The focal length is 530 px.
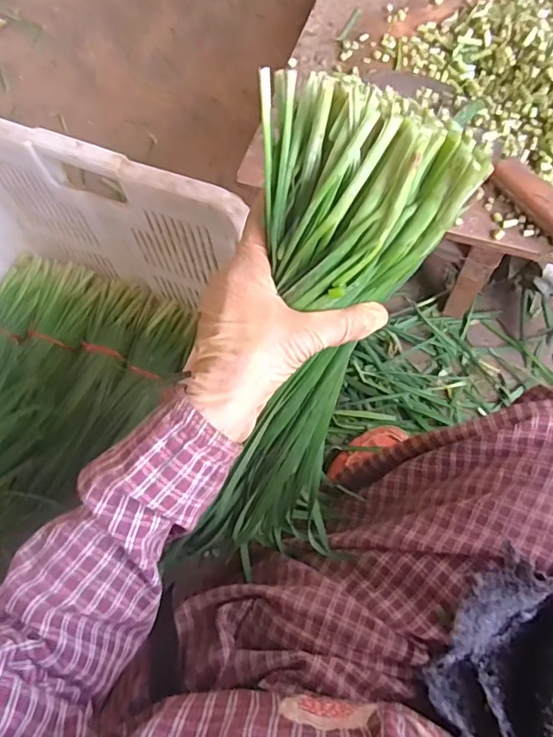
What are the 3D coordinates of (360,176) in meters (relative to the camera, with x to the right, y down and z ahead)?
(0.043, -0.097, 0.266)

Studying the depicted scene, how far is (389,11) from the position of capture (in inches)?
23.83

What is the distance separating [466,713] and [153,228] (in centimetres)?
56.9

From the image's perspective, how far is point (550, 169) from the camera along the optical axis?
19.74 inches

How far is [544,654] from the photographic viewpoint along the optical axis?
0.371m

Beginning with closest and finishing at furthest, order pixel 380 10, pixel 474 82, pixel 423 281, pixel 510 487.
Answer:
pixel 510 487 < pixel 474 82 < pixel 380 10 < pixel 423 281

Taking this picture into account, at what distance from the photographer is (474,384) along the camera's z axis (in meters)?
0.834

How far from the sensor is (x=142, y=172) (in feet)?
1.851

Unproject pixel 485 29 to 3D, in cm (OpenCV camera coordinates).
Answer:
(22.3, -36.2, 54.8)

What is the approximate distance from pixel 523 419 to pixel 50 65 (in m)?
1.200

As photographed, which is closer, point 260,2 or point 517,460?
point 517,460

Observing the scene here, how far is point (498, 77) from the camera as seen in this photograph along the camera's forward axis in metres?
0.544

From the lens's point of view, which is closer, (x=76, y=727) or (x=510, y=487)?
(x=76, y=727)

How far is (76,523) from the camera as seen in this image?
12.37 inches

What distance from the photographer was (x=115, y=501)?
0.305 meters

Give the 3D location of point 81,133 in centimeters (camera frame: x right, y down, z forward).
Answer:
(-38.2, -46.4, 104.8)

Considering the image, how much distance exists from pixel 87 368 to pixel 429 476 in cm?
52.8

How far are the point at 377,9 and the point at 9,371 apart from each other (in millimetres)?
638

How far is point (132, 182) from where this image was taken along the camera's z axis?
0.571 m

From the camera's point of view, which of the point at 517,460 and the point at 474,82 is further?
the point at 474,82

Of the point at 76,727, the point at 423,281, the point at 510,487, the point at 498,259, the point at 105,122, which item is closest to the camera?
the point at 76,727

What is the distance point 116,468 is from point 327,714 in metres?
0.166

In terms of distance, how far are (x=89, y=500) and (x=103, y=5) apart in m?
1.261
